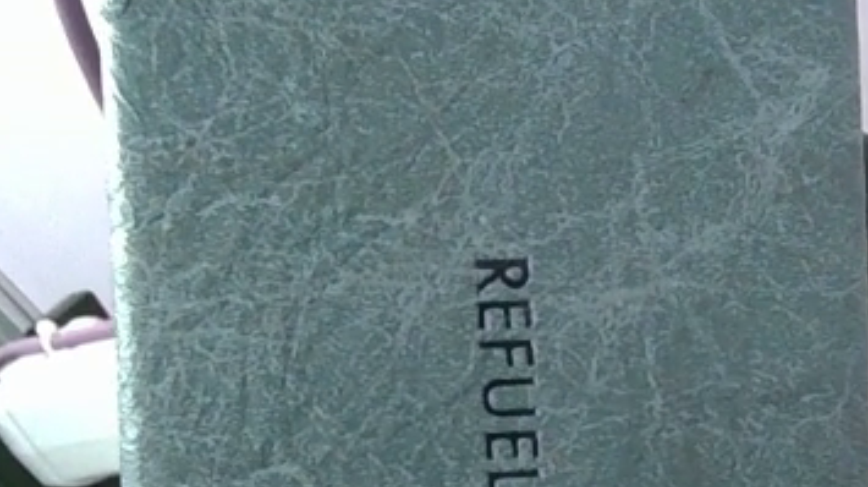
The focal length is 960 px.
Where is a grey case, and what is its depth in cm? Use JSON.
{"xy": [495, 209], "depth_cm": 8.2}
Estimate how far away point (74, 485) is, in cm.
42.5
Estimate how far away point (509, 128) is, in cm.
8.2
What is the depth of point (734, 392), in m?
0.084
